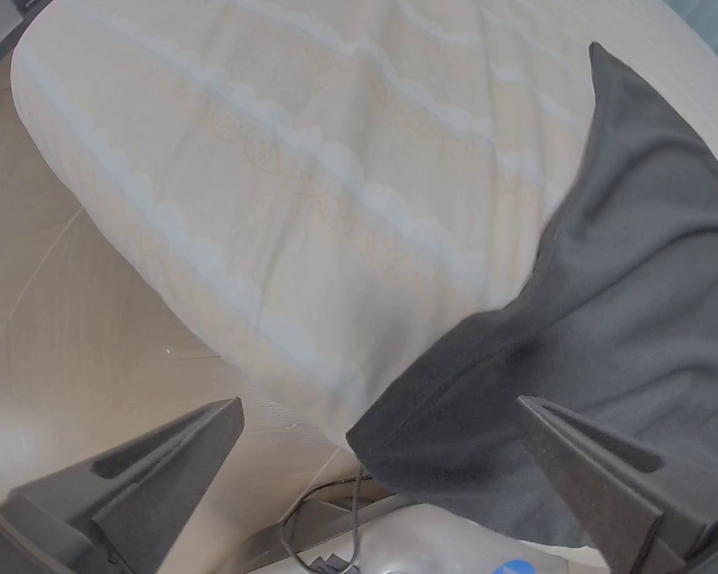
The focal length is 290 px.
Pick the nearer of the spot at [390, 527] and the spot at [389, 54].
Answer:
the spot at [389, 54]
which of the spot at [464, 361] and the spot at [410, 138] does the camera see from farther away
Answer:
the spot at [410, 138]
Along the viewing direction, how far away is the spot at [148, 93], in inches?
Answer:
5.4 inches
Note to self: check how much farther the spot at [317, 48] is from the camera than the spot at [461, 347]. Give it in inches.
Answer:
1.1 inches
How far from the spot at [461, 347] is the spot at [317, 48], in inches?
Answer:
7.7 inches
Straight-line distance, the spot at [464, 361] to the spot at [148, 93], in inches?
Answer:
9.2 inches
